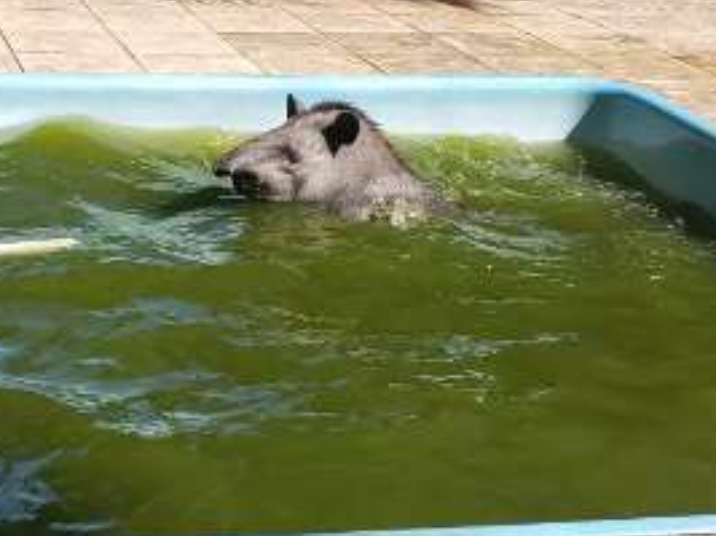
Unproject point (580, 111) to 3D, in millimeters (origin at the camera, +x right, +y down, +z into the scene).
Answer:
(1456, -1032, 10101)

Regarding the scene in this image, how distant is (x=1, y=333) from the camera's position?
6.32 meters

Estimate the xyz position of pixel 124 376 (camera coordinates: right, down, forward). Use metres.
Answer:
(-0.95, 0.44, 6.03)

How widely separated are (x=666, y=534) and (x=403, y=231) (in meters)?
3.47

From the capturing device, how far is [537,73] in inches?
419

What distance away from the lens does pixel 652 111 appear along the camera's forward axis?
9810mm

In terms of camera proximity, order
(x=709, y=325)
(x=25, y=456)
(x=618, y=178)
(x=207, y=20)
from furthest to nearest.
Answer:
(x=207, y=20), (x=618, y=178), (x=709, y=325), (x=25, y=456)

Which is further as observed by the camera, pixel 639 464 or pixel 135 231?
pixel 135 231

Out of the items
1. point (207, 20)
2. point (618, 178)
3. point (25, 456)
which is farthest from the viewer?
point (207, 20)

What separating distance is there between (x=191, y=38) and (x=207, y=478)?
5.98 meters

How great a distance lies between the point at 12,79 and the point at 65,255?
6.82 feet

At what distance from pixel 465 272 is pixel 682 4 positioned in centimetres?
743

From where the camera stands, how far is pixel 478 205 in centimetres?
860

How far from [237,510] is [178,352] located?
1.46 meters

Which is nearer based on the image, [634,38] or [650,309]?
[650,309]

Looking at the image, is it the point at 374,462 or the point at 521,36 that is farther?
the point at 521,36

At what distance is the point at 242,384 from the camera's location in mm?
6065

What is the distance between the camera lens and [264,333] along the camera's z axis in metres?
6.60

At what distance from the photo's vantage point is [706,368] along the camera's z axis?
6743 millimetres

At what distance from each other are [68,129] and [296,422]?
3.67 meters

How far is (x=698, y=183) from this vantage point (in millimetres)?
9138

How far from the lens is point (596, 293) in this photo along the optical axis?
752 centimetres

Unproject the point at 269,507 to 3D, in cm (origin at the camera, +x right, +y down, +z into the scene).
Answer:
(-30, 80, 500)
